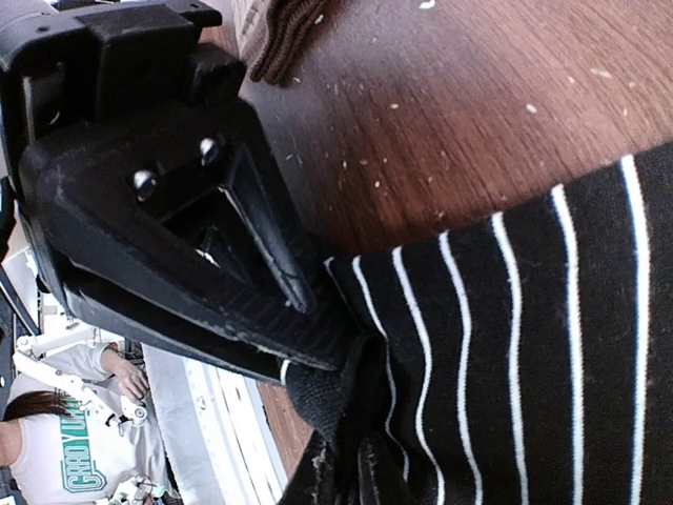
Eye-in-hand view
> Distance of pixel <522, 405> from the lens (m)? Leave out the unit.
0.054
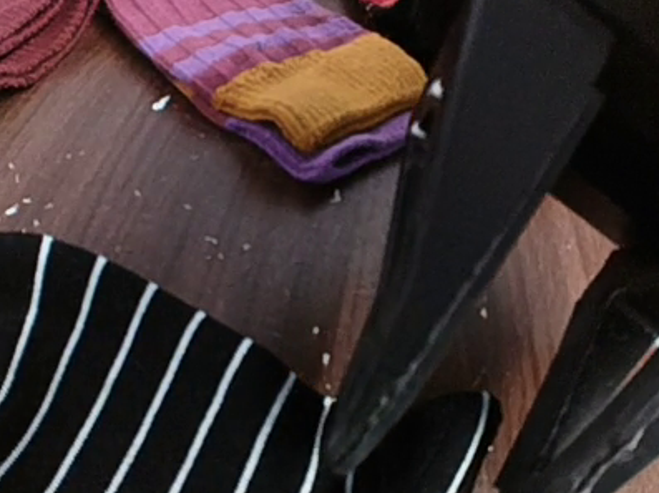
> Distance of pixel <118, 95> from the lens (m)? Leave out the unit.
0.168
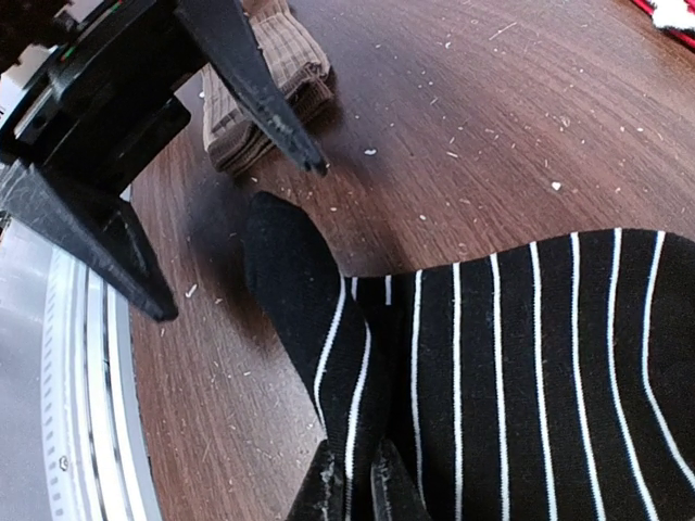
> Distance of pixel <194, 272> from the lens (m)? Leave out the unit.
0.164
